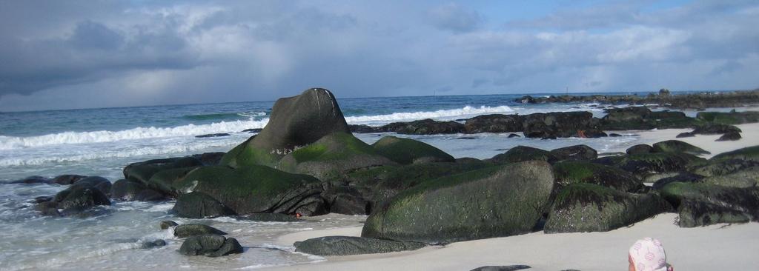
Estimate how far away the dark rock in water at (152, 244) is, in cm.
777.3
